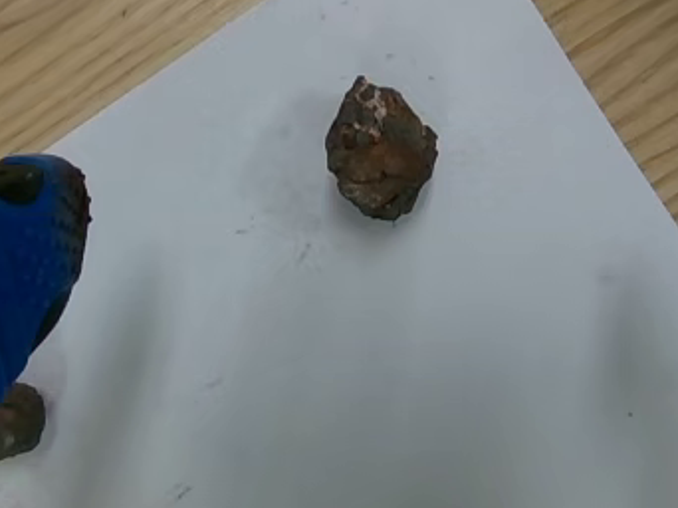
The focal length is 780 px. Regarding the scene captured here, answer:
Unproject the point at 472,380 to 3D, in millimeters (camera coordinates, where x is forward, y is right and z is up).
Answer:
(169, 28, -27)

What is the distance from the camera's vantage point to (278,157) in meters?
0.160

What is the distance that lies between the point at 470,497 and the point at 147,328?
7.8cm

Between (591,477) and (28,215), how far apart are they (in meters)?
0.133

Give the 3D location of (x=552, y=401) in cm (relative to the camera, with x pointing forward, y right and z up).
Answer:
(17.1, 4.6, -3.2)

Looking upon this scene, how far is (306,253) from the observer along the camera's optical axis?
163 millimetres

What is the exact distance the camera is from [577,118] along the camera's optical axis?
164mm

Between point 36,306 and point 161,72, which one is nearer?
point 36,306

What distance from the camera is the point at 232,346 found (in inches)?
6.47

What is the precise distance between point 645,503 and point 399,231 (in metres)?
0.081

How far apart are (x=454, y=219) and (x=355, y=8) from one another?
0.048 m

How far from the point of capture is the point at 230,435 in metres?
0.167

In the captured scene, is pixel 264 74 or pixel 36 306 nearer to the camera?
pixel 36 306

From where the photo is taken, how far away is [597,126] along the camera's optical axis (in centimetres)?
16.5

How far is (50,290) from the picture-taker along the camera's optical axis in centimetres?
10.2

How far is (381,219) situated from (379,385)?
0.037 m

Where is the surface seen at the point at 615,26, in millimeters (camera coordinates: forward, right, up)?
(163, 59, 48)

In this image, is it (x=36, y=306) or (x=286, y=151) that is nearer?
(x=36, y=306)

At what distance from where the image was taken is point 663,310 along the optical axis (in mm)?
171

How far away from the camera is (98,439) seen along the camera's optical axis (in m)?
0.165

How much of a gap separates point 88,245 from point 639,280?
11.7 cm
